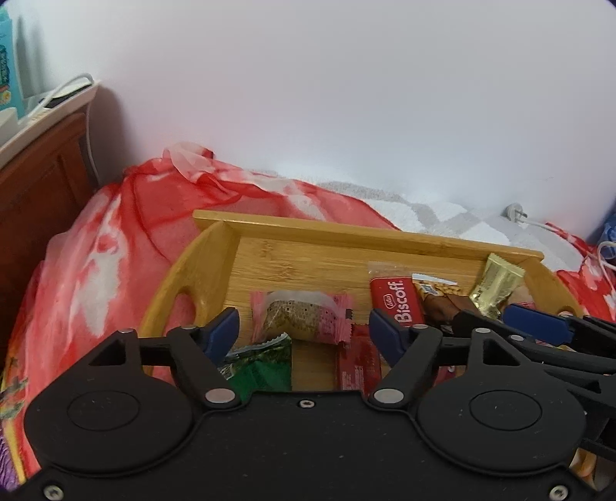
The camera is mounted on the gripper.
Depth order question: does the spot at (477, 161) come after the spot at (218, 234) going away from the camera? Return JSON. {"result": true}
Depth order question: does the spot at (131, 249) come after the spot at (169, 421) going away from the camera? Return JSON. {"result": true}
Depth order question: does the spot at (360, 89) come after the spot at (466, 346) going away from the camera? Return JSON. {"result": true}
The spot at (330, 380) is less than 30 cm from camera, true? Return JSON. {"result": true}
